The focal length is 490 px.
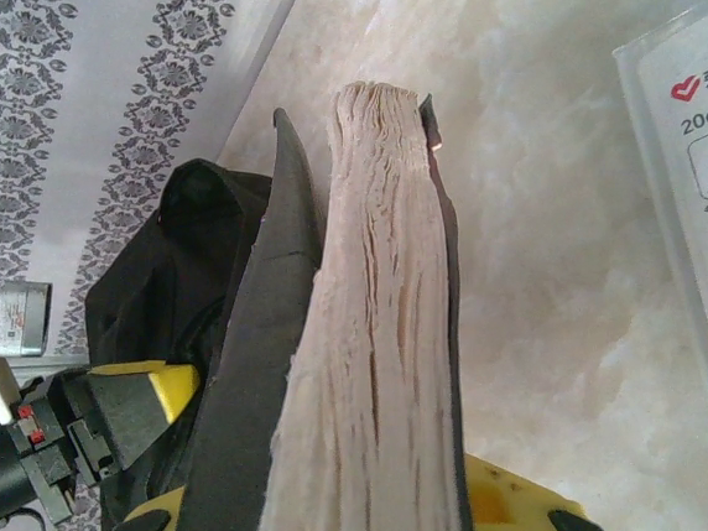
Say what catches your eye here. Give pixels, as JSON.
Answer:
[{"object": "book", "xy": [370, 342]}]

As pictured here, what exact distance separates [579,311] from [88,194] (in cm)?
61.0

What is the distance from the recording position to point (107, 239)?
0.70 meters

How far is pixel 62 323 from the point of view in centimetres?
81.1

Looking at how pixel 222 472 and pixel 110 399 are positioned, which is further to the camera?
pixel 110 399

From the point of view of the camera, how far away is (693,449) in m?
0.19

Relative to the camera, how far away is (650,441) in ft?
0.65

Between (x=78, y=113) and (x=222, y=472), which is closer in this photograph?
(x=222, y=472)

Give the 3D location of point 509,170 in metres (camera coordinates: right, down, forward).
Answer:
(0.084, -0.052, 0.264)

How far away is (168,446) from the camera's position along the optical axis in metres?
0.34

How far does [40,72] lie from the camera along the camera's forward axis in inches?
19.23

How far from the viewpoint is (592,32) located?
0.23m

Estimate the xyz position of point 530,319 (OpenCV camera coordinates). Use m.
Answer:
(0.090, 0.028, 0.247)

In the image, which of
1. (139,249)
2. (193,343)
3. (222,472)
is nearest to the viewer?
(222,472)

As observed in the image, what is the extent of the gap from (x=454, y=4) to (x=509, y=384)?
9.18 inches

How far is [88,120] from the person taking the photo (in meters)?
0.55

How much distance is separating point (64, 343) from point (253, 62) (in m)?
0.62

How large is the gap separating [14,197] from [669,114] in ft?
2.20
